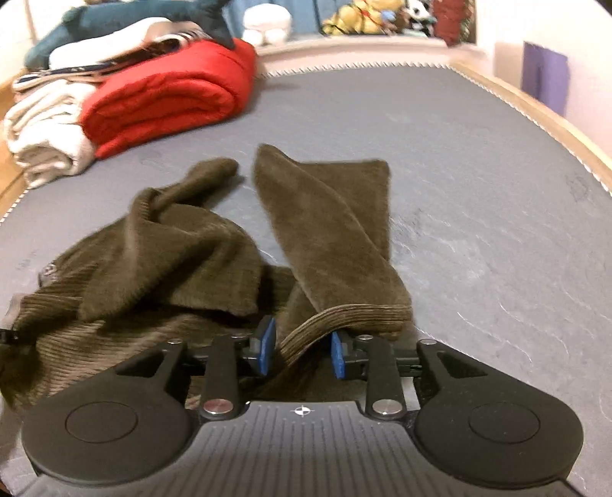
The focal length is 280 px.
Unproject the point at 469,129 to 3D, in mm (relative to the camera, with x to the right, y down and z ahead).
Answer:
(363, -281, 506)

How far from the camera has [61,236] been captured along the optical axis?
0.50 m

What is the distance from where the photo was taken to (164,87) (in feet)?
2.07

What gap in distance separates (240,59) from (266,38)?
1.376 feet

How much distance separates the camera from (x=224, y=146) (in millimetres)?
614

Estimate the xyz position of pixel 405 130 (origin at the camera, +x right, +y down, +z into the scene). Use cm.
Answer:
(21.2, -26.6, 52.8)

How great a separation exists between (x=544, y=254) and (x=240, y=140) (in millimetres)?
636

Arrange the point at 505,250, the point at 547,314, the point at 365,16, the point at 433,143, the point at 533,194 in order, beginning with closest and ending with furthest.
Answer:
the point at 547,314 < the point at 505,250 < the point at 533,194 < the point at 433,143 < the point at 365,16

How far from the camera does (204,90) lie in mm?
660

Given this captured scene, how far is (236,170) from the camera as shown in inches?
18.35

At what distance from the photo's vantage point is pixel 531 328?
0.21m

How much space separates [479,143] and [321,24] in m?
1.59

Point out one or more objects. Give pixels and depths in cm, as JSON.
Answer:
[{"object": "red puffy blanket", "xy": [165, 95], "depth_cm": 66.2}]

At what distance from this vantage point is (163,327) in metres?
0.22

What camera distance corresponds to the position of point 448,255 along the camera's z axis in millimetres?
291

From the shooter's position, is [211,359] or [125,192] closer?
[211,359]

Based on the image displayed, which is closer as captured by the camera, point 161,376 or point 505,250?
point 161,376

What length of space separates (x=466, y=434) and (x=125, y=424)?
71 mm
